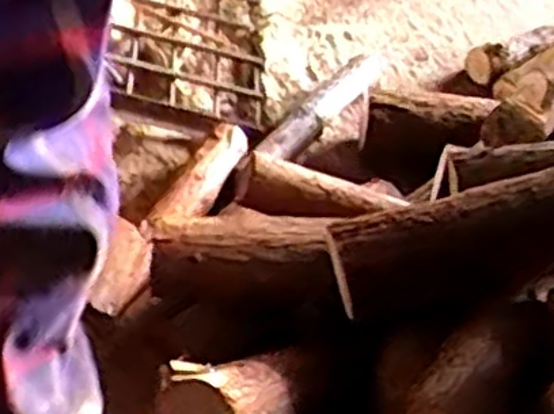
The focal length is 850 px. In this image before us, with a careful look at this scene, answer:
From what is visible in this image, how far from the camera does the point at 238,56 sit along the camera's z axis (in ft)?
6.834

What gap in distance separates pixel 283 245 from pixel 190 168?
2.036 ft

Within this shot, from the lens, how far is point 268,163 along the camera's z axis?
1312mm

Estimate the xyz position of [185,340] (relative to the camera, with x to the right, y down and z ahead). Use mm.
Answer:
(-126, 183, 1168)

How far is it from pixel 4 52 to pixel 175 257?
0.857 m

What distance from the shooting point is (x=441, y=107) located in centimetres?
182.2

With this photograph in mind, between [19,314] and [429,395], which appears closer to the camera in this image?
[19,314]

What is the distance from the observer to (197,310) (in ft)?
3.831

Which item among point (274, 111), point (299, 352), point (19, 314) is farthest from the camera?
point (274, 111)

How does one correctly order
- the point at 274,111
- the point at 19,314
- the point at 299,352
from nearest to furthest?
1. the point at 19,314
2. the point at 299,352
3. the point at 274,111

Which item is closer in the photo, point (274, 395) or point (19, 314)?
point (19, 314)

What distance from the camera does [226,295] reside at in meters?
1.151

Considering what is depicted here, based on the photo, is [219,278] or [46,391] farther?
[219,278]

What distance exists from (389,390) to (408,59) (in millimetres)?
1322

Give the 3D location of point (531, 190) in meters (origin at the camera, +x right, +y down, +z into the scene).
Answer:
(0.326, -0.021, 1.102)

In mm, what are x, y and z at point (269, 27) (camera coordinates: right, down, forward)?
(-19, -452, 2169)

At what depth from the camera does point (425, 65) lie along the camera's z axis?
2.153 m

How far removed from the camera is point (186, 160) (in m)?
1.793

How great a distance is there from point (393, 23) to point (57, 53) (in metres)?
2.040

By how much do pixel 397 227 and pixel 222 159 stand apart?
73.3cm

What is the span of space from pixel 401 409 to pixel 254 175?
45.4 centimetres

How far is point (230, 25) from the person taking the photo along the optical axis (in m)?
2.145

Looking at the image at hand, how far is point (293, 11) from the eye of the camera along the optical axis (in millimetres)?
2323
